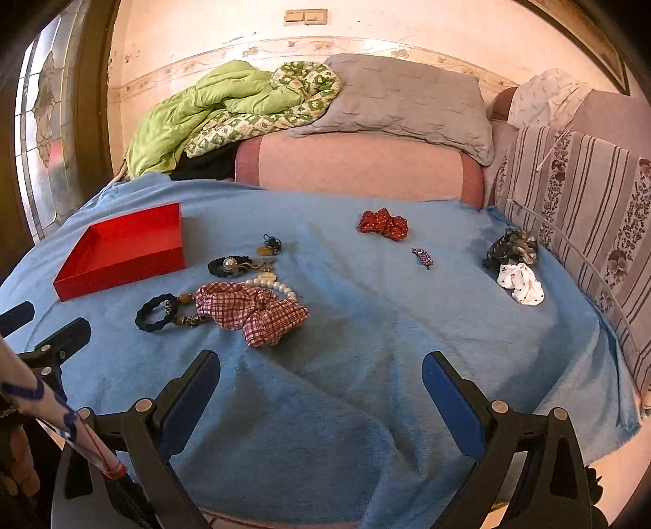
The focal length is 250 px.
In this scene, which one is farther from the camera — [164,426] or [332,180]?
[332,180]

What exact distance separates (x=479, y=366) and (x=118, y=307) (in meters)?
0.423

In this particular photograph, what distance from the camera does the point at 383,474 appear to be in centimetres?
12.4

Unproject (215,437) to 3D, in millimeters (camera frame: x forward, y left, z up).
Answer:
(143, 77, -114)

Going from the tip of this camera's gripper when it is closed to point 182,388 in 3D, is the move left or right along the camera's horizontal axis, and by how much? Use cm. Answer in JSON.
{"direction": "left", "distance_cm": 5.0}

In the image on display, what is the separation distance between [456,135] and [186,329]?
2.783 feet

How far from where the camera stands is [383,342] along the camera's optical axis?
0.229 meters

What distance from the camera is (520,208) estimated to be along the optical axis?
0.506 metres

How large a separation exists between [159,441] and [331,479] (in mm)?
127

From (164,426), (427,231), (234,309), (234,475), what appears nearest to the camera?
(164,426)

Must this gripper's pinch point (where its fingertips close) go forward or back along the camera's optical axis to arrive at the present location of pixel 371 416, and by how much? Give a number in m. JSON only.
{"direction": "forward", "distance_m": 0.033}

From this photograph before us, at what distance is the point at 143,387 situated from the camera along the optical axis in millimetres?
165

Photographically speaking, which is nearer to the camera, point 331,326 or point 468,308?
point 331,326

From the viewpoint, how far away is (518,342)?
0.728 feet

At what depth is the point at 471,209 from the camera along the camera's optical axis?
2.072 feet

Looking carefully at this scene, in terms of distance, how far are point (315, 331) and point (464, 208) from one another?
63.8 cm

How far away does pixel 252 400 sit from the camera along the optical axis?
171mm

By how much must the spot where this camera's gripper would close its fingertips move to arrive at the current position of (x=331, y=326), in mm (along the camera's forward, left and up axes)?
(119, -9, -10)

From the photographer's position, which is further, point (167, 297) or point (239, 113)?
point (239, 113)

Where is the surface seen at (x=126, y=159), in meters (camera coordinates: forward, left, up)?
(0.661, 0.759, 0.471)

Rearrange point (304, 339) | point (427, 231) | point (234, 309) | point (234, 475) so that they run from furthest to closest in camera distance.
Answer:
point (427, 231) > point (304, 339) > point (234, 309) > point (234, 475)

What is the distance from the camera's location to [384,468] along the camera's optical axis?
0.128m

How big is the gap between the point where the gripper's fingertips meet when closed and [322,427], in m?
0.075

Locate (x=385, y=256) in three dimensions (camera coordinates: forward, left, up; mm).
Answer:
(380, -101, 38)

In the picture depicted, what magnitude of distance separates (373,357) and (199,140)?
0.843 metres

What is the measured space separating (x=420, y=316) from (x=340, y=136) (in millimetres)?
610

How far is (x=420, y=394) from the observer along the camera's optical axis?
0.587ft
